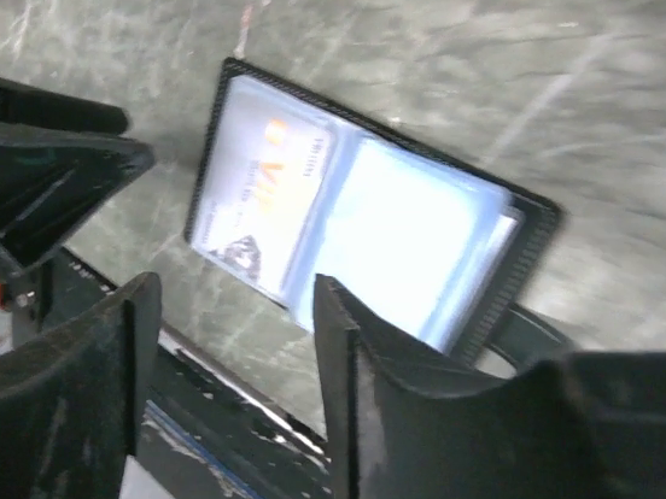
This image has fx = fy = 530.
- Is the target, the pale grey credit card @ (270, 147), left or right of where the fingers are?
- right
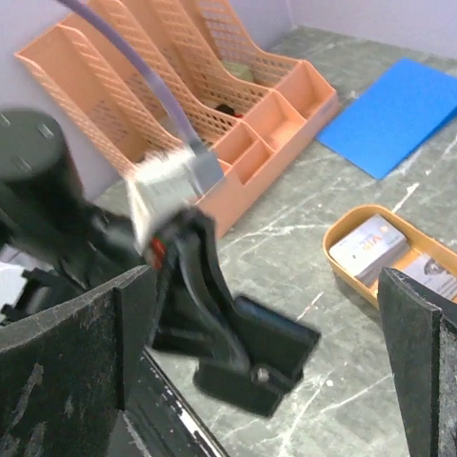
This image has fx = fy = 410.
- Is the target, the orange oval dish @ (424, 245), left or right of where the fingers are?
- right
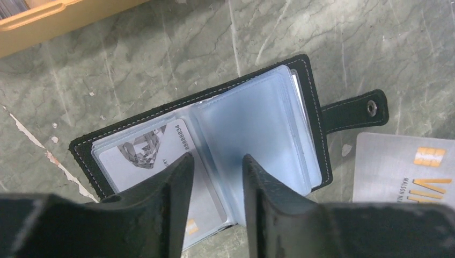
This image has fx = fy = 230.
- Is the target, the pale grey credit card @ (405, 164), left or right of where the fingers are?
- right
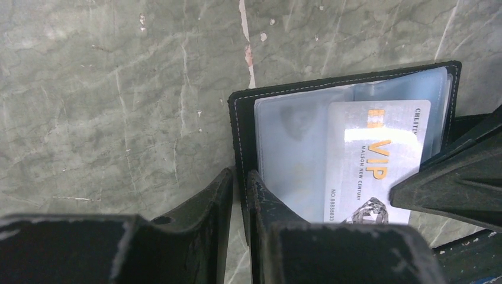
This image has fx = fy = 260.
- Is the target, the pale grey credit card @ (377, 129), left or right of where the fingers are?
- right
